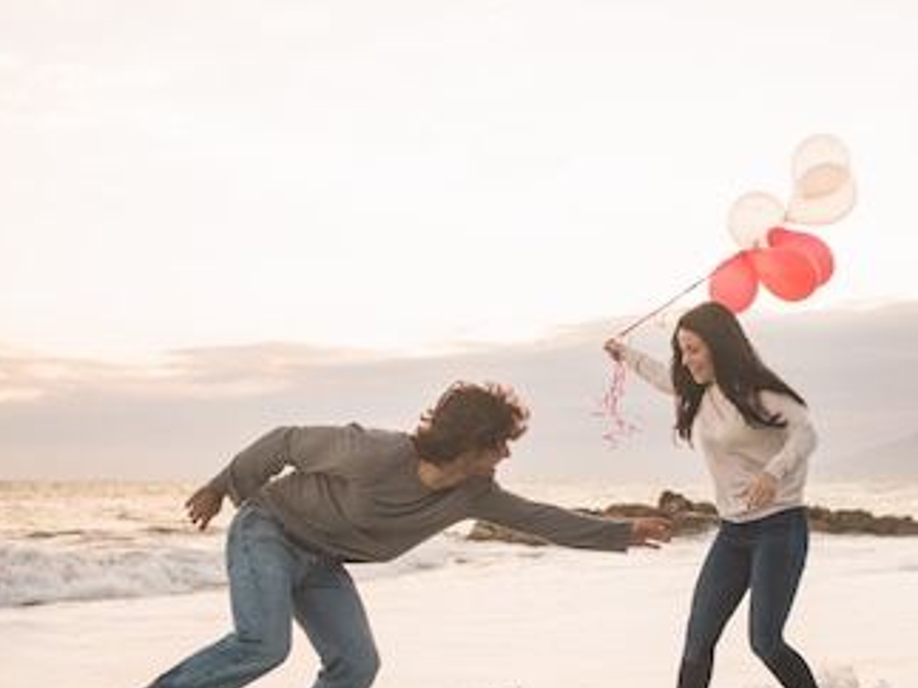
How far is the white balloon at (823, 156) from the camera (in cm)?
689.5
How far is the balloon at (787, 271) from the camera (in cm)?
687.1
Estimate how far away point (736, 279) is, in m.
7.02
